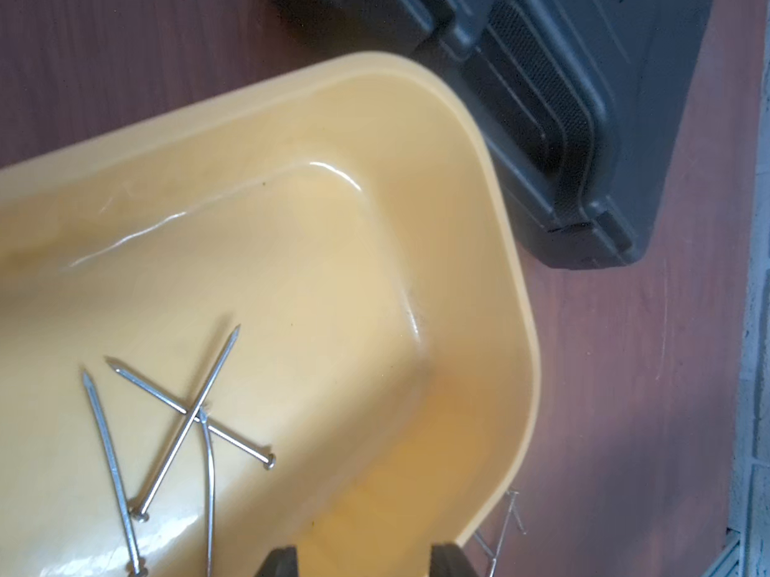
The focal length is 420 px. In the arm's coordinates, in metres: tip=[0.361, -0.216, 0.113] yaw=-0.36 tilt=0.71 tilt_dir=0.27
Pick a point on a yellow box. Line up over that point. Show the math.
Yellow box: at (458, 262)
Going straight down, the gripper lands at: (236, 439)
Offset right in the picture ≈ 0.085 m
Offset up in the picture ≈ 0.068 m
Picture right, in the arm's axes = (cos(yaw), sin(yaw)) = (cos(-0.36), sin(-0.36)) = (0.936, -0.352)
Picture up, in the arm's axes = (-sin(yaw), cos(yaw)) = (0.352, 0.936)
Move = offset right × picture right + offset up × picture up = 0.085 × (0.936, -0.352) + 0.068 × (0.352, 0.936) = (0.103, 0.034) m
New position = tip + move = (0.361, -0.216) + (0.103, 0.034) = (0.464, -0.182) m
Length of the move = √(0.103² + 0.034²) = 0.108 m
Already lined up (within 0.02 m)? 0.108 ≥ 0.02, so no
